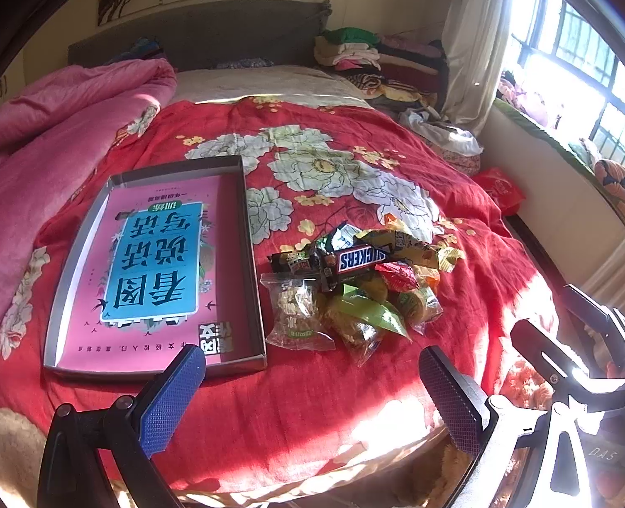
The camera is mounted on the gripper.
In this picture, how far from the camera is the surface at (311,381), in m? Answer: 0.191 m
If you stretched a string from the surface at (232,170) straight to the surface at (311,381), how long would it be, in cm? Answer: 31.1 cm
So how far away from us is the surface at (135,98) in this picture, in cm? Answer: 52.5 cm
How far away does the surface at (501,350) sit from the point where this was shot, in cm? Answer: 22.3 cm
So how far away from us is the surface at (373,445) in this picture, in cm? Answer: 16.9 cm
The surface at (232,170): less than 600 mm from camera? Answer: yes
